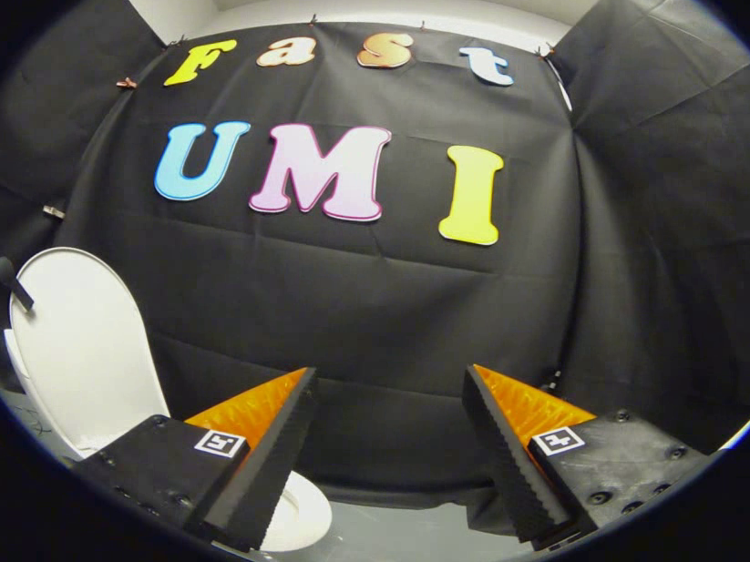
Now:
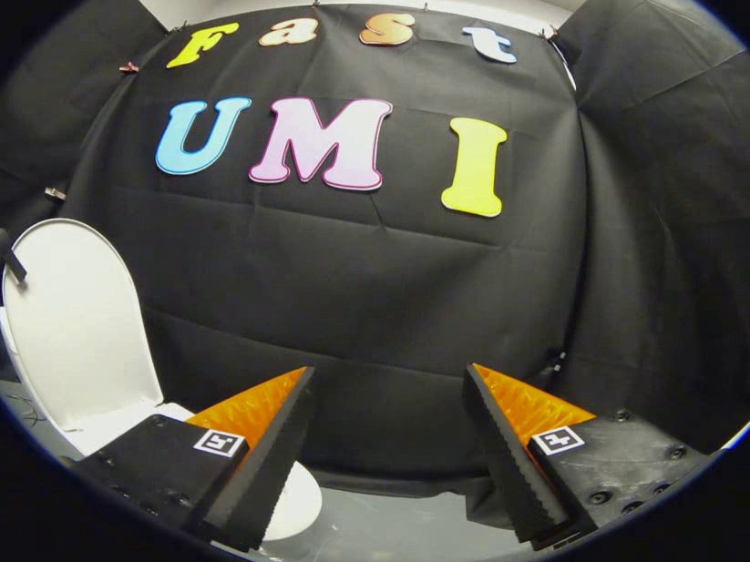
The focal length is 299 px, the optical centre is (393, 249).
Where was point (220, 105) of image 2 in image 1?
[219, 128]
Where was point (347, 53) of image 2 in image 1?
[345, 76]
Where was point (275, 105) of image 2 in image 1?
[274, 131]
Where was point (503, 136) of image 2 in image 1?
[499, 163]
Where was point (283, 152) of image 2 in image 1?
[283, 181]
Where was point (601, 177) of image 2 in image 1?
[595, 201]
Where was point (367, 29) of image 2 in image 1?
[365, 50]
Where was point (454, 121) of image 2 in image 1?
[451, 149]
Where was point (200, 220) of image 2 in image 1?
[201, 247]
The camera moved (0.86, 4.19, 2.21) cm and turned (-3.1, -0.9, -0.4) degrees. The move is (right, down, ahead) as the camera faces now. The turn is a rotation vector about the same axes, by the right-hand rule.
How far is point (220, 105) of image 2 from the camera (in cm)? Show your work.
Match in image 1: (219, 128)
Lens distortion: too large to triangulate
Estimated depth: about 77.7 cm
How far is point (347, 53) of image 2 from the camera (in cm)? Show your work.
Match in image 1: (345, 76)
Lens distortion: too large to triangulate
Estimated depth: about 83.6 cm
